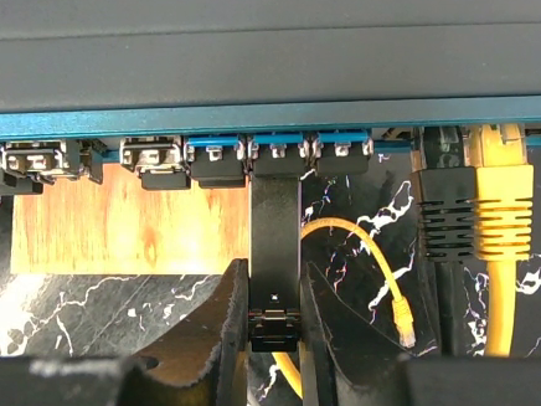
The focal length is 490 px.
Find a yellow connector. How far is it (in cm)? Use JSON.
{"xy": [496, 147], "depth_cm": 11.4}
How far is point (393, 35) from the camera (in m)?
0.104
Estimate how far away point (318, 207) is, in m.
0.425
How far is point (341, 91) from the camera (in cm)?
10.2
